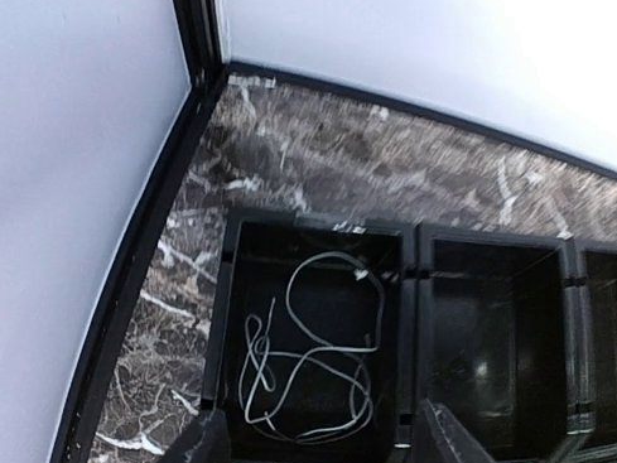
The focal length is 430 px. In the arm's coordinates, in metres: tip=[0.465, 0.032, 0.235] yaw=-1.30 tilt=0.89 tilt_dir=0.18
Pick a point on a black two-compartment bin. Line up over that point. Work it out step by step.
Black two-compartment bin: pixel (336, 293)
Where the gripper would land: (289, 411)
Offset right in the picture ≈ 0.036 m
Offset up in the picture ≈ 0.090 m
Picture right, in the arm's axes = (cos(yaw), sin(yaw)) = (cos(-1.30), sin(-1.30)) = (0.267, -0.964)
Picture up, in the arm's axes = (-sin(yaw), cos(yaw)) = (0.964, 0.267)
Move = offset right · picture right + offset up · picture up = 0.036 · (0.267, -0.964) + 0.090 · (0.964, 0.267) = (0.096, -0.011) m
Target = tip + move = (0.465, 0.032) + (0.096, -0.011) = (0.561, 0.021) m
Length of the move = √(0.096² + (-0.011)²) = 0.097 m
Lined up to begin with (within 0.02 m)? 0.097 ≥ 0.02, so no
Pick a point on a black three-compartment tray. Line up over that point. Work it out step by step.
Black three-compartment tray: pixel (543, 337)
Where the gripper would land: (289, 411)
Offset right in the picture ≈ 0.184 m
Offset up in the picture ≈ 0.039 m
Picture right, in the arm's axes = (cos(yaw), sin(yaw)) = (cos(-1.30), sin(-1.30)) = (0.267, -0.964)
Picture up, in the arm's axes = (-sin(yaw), cos(yaw)) = (0.964, 0.267)
Move = offset right · picture right + offset up · picture up = 0.184 · (0.267, -0.964) + 0.039 · (0.964, 0.267) = (0.087, -0.167) m
Target = tip + move = (0.465, 0.032) + (0.087, -0.167) = (0.552, -0.135) m
Length of the move = √(0.087² + (-0.167)²) = 0.188 m
Lined up to begin with (within 0.02 m)? 0.188 ≥ 0.02, so no
